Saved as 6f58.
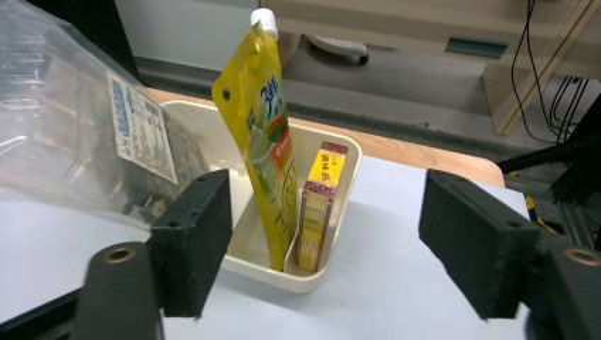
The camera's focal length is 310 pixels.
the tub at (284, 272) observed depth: 26.5cm
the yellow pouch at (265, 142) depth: 21.6cm
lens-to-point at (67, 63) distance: 21.6cm
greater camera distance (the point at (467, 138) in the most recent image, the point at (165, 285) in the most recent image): the point at (467, 138) in the most recent image
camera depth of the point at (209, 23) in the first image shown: 142.4cm
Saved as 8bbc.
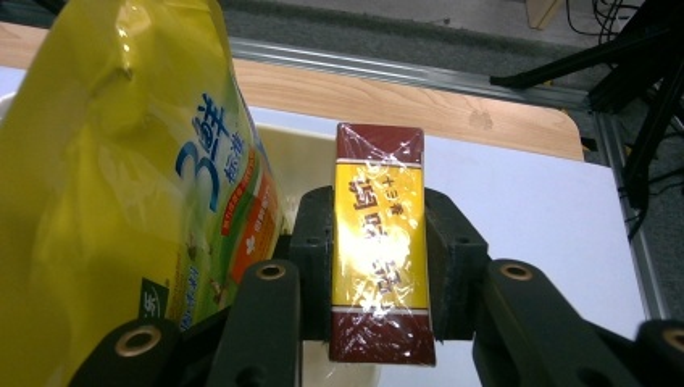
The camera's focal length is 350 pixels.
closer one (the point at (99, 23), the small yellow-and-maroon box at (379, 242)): the point at (99, 23)
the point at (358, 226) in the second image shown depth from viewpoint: 9.1cm
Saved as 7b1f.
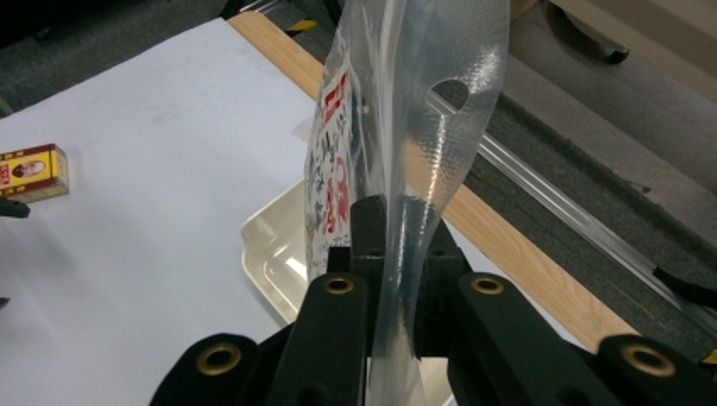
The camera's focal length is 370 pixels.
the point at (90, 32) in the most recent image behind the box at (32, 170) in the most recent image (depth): 92.6cm
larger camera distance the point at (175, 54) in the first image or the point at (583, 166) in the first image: the point at (175, 54) in the first image
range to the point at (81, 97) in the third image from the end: 21.0cm
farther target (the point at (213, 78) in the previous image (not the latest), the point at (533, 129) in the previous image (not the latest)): the point at (533, 129) in the previous image (not the latest)
